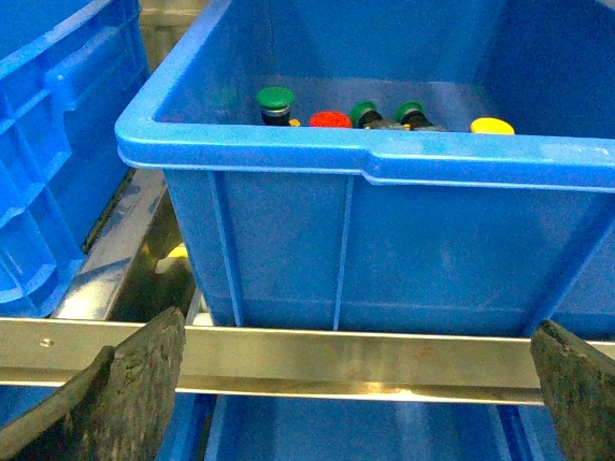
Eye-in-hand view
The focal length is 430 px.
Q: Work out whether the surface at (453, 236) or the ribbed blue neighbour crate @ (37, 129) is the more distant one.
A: ribbed blue neighbour crate @ (37, 129)
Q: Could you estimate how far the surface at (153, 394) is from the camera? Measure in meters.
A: 0.085
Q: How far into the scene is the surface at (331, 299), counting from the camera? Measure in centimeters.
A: 26.3
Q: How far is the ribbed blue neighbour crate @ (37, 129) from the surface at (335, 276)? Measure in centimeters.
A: 22.4
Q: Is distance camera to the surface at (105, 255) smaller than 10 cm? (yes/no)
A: No
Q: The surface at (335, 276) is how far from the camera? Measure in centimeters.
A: 24.7
